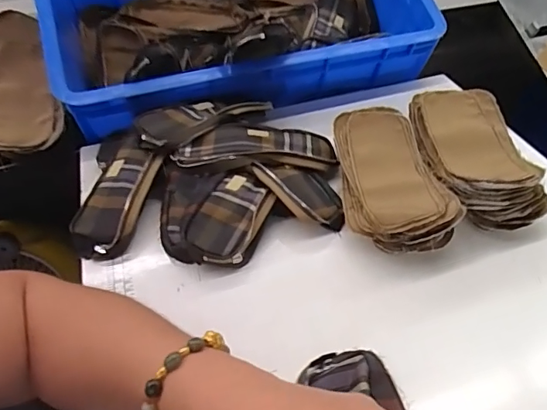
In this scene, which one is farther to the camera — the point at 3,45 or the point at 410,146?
the point at 3,45

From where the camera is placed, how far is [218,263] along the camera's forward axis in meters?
0.45

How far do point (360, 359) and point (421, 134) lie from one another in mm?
292

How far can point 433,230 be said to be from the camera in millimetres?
406

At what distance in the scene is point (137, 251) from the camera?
1.583 feet

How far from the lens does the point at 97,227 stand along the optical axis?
47.7 cm

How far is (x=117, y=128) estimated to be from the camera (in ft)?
2.00

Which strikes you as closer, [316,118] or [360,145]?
[360,145]

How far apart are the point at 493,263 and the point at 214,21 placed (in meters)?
0.61

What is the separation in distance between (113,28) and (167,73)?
23.1 cm

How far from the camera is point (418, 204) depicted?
0.43m

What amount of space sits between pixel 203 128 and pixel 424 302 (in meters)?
0.30

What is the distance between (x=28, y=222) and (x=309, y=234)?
59.4cm

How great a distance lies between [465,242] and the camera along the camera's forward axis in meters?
0.45

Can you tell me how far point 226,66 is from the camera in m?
0.59

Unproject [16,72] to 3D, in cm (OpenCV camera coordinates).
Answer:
(-33.4, -17.2, 64.8)

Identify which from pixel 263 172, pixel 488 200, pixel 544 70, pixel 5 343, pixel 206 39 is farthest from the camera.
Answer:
pixel 544 70

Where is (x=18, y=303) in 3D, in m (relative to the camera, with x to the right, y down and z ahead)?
(-0.172, 0.068, 0.327)

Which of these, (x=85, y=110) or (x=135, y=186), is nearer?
(x=135, y=186)

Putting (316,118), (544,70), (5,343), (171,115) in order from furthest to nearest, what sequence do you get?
1. (544,70)
2. (316,118)
3. (171,115)
4. (5,343)

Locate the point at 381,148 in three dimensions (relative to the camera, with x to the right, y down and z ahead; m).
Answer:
(0.121, -0.062, 0.513)

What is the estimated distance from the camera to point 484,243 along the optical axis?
0.45 meters

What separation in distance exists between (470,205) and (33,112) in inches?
20.72
